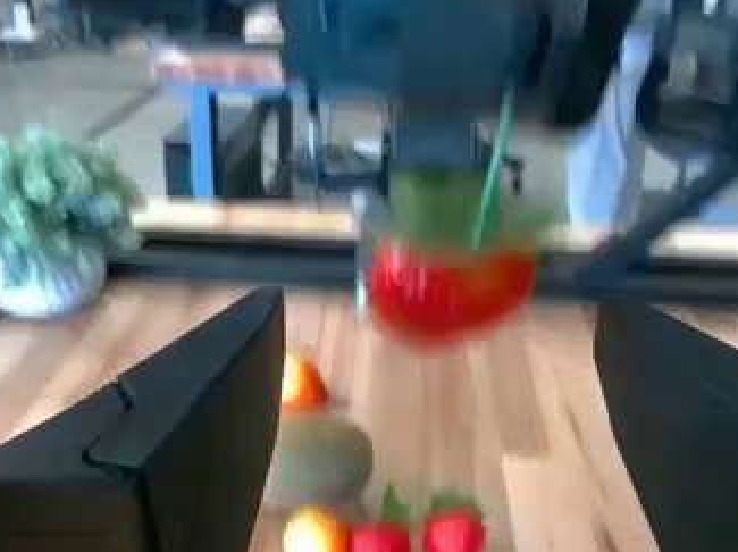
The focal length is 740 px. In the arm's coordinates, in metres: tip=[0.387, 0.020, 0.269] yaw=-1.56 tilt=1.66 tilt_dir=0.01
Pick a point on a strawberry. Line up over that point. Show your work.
Strawberry: pixel (450, 282)
Going straight down, the gripper lands at: (444, 338)
Error right in the image ~ 0.000 m
Error up in the image ~ -0.001 m
Image right, in the arm's axes = (cos(yaw), sin(yaw)) = (cos(-1.56), sin(-1.56)) = (0.011, -1.000)
Image up, in the arm's axes = (-sin(yaw), cos(yaw)) = (1.000, 0.011)
Move = error right * image right + error up * image up = 0.000 * (0.011, -1.000) + (-0.001) * (1.000, 0.011) = (-0.001, 0.000) m
Target = tip + move = (0.387, 0.020) + (-0.001, 0.000) = (0.386, 0.020) m
Distance to move = sqrt((-0.001)**2 + 0.000**2) = 0.001 m
Lined up before moving (within 0.02 m)? 0.001 < 0.02, so yes
